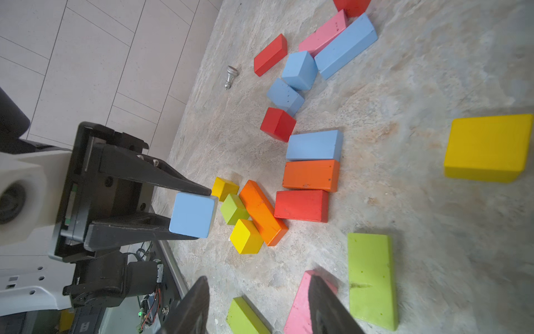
To bring the camera into contact with one of the pink block @ (x=332, y=28) or the green brick @ (x=371, y=275), which needs more travel?
=> the pink block
Want the green brick @ (x=371, y=275) closer to the image centre? Push it from which side, right or left?
=> right
Advising a photographer using on-camera flash on two matching objects: which risks being underexposed, the pink block @ (x=332, y=28) or the green brick @ (x=371, y=275)?
=> the pink block
To centre the blue block @ (x=358, y=36) by trimming the frame, which side should I trim, left or right?
=> left
Turning the image 90 degrees counterclockwise, in which half would the green brick @ (x=371, y=275) land, top or bottom?
=> top
